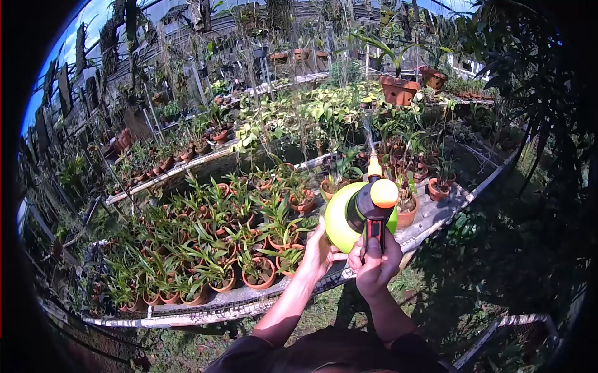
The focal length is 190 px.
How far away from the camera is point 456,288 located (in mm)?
1084

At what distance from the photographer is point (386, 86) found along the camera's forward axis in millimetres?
620

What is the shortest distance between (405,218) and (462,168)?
1.142 metres

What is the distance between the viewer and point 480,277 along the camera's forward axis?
1.021m

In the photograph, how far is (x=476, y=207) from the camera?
43.95 inches

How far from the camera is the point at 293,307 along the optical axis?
14.49 inches

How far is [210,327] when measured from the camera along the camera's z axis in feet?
3.416

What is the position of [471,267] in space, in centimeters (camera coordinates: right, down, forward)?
(143.2, 68.3, 114.3)

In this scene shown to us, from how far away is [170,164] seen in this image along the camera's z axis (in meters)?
1.522

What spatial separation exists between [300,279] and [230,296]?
56.3cm

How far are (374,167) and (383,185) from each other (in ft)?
0.231

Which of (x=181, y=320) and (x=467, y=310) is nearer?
(x=181, y=320)

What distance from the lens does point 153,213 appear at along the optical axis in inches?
37.88

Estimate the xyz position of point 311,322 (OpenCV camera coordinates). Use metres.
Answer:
(0.007, 0.976, 1.175)

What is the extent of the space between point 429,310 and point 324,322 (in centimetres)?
82.8

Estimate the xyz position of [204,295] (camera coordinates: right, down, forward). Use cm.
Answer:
(-46.6, 46.2, 66.2)

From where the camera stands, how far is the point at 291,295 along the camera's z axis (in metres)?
0.374

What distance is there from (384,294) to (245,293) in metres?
0.696

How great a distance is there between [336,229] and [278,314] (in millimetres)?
248
